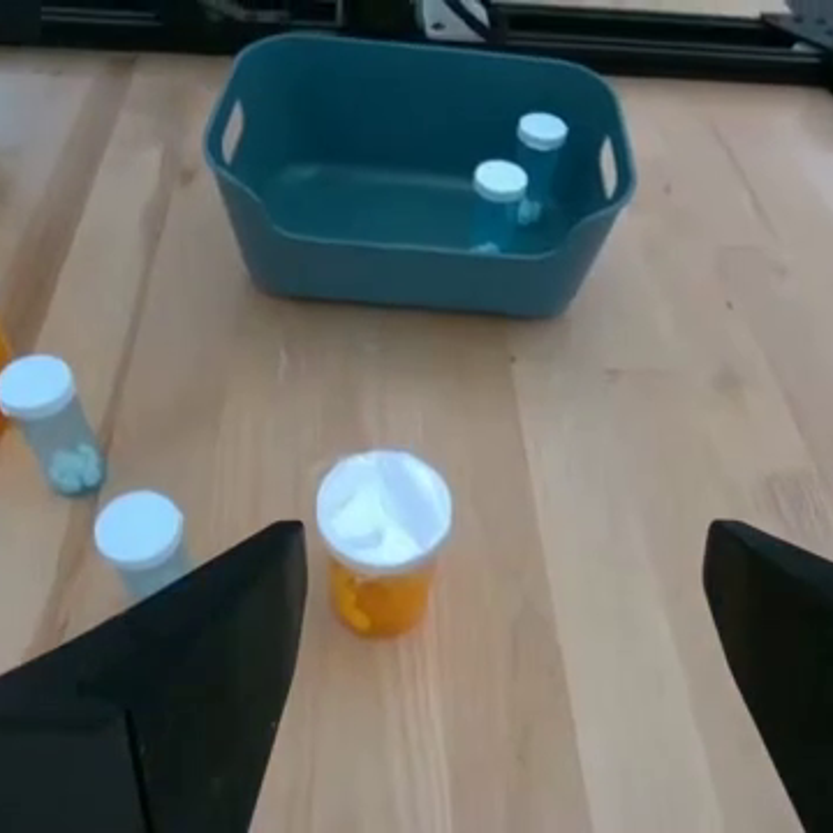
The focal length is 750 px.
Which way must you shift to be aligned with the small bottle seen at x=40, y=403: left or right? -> left
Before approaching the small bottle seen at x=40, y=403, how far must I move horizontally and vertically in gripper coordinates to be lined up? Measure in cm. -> 15.1 cm to the left, 3.3 cm down
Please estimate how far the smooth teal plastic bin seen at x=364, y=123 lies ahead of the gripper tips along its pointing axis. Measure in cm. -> approximately 37.9 cm
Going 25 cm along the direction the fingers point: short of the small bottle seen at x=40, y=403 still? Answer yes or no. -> no
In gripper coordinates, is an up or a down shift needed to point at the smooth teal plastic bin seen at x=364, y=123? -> up
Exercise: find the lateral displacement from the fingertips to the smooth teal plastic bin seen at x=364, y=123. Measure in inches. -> 2.0 in to the left
